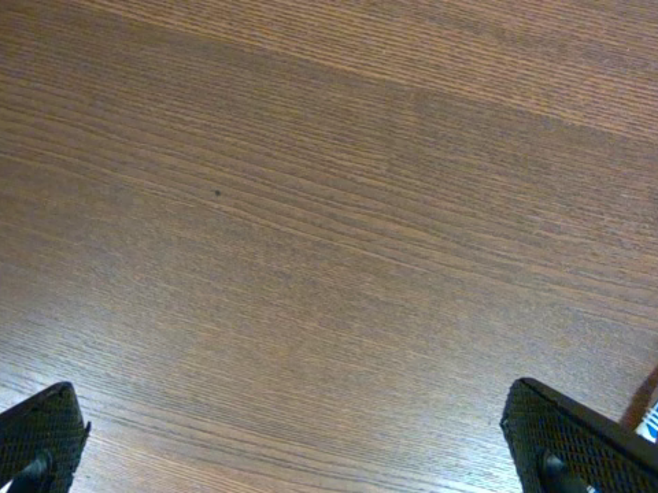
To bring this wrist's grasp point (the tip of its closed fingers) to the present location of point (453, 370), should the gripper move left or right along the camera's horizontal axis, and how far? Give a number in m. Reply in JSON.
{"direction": "right", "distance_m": 0.085}

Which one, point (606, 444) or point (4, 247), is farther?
point (4, 247)

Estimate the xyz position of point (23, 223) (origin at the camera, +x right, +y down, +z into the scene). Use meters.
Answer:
(-0.209, -0.015, 0.289)

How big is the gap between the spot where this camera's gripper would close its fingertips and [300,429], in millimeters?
218

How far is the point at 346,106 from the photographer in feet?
0.89

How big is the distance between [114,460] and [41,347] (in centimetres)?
9.5

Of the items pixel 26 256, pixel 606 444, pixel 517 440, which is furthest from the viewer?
pixel 26 256

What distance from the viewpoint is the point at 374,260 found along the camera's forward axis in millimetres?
281

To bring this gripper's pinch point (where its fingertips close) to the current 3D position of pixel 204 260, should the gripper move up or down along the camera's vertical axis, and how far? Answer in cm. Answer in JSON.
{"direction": "up", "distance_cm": 2.5}

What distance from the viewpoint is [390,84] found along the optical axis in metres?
0.27

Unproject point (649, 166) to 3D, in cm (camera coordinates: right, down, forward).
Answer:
(18.5, -4.6, 26.9)

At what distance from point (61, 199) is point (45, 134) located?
1.72 inches

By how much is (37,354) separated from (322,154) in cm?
24.2

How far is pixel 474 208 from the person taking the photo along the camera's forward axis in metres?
0.28

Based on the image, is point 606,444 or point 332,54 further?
point 332,54

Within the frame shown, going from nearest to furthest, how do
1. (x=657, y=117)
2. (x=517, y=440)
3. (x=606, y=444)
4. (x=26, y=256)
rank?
(x=606, y=444), (x=517, y=440), (x=657, y=117), (x=26, y=256)

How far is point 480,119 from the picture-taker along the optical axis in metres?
0.27

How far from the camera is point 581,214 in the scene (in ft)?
0.90

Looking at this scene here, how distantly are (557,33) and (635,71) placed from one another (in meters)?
0.05

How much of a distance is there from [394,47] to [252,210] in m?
0.13

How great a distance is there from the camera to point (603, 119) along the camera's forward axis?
0.27 m

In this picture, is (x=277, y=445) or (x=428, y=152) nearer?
(x=428, y=152)

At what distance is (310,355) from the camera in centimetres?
28.9

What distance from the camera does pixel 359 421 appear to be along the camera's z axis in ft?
0.96

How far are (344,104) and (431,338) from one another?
0.15 metres

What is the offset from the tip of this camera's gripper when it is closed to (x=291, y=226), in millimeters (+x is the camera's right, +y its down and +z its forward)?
(-17, -46, 186)

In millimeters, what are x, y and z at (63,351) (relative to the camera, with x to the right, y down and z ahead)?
(-185, 73, 297)
